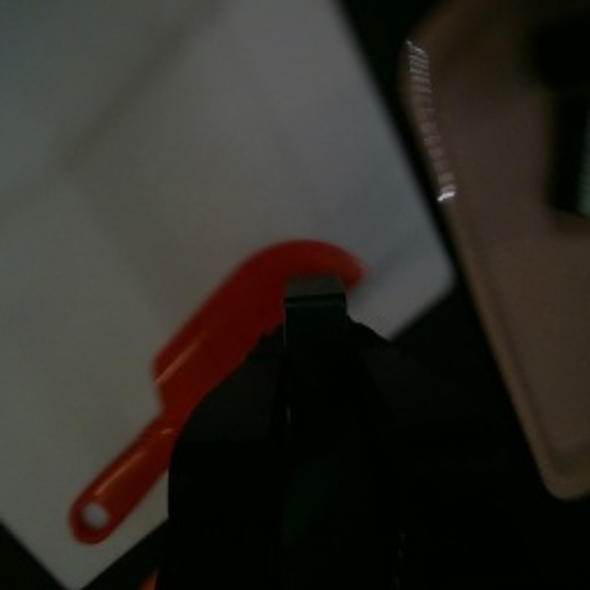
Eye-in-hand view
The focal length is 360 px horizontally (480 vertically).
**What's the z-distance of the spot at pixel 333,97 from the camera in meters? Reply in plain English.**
That's 0.167 m.

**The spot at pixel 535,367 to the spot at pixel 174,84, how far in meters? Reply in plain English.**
Just about 0.221 m.

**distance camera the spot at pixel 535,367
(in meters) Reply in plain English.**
That's 0.202 m.

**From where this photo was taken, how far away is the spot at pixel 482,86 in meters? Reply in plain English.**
0.167 m from the camera.

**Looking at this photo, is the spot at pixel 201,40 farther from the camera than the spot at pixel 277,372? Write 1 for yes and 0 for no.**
1

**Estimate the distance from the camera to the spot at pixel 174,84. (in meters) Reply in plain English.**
About 0.165 m from the camera.

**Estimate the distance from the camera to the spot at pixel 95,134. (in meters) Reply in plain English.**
Looks like 0.170 m.

